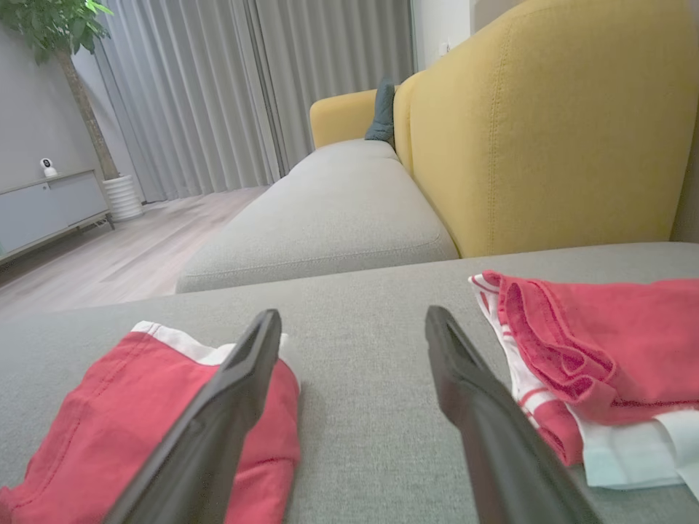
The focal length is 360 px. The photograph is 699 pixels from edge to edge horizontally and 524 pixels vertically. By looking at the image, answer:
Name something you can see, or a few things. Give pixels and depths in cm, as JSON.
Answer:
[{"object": "garment", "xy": [121, 415], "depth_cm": 20.3}]

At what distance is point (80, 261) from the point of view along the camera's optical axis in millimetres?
2206

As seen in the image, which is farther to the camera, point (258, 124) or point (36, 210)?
point (258, 124)

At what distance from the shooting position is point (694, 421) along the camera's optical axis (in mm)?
172

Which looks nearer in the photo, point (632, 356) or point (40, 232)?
point (632, 356)

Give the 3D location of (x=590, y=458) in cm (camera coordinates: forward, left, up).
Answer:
(16.8, -12.0, -9.8)

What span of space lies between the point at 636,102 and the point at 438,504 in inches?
22.26

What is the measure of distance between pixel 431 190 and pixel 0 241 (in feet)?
8.133

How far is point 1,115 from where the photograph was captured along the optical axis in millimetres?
2442

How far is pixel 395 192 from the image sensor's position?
948mm

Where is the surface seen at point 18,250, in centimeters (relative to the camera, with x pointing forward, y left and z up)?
(212.5, 201.3, 7.2)

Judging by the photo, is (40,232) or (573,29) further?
(40,232)

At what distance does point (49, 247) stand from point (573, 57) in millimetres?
3475

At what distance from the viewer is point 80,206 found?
2655mm

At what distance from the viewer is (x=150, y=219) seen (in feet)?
10.272

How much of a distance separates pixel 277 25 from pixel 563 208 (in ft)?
11.975

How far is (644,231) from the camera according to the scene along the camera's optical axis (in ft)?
1.799

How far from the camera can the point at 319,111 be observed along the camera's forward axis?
283.7 centimetres
